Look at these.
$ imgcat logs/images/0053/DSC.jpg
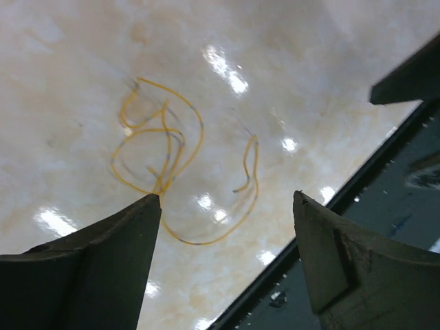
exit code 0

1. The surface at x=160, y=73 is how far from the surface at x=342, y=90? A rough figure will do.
16 cm
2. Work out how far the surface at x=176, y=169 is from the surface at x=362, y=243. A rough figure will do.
15 cm
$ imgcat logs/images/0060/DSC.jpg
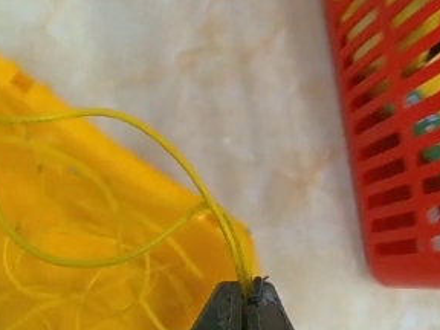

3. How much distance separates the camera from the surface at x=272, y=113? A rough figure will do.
36 cm
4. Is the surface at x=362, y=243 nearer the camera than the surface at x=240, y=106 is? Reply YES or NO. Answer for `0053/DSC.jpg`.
YES
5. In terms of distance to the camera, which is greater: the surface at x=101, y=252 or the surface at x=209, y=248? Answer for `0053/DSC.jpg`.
the surface at x=209, y=248
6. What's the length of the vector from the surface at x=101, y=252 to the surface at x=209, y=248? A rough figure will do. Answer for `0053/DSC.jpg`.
15 cm
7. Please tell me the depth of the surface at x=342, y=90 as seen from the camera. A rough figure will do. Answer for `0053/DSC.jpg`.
23 cm
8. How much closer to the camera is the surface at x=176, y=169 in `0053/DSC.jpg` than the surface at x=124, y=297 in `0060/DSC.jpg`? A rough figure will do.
8 cm
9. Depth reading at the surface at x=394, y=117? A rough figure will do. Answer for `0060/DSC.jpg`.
32 cm
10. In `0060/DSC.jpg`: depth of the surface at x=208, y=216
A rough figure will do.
24 cm
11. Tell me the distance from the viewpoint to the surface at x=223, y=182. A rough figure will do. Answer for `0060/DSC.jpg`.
33 cm
